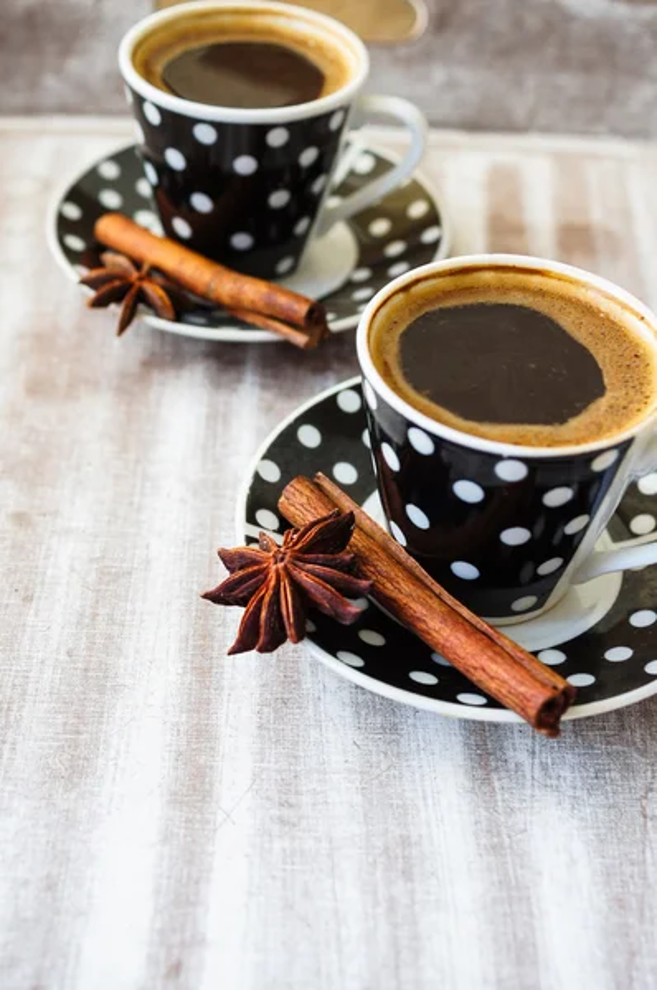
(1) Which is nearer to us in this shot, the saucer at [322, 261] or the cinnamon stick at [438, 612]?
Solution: the cinnamon stick
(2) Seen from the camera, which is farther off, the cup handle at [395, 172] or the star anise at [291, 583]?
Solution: the cup handle
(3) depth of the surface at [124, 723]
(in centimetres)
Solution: about 38.7 cm
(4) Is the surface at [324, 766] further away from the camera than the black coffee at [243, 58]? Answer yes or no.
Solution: no
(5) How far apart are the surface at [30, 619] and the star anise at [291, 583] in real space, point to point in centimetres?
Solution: about 6.6 cm
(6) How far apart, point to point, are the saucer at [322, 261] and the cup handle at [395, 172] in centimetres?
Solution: about 3.3 cm
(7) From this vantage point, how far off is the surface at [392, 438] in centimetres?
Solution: about 38.2 cm
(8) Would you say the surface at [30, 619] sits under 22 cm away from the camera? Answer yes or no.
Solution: no
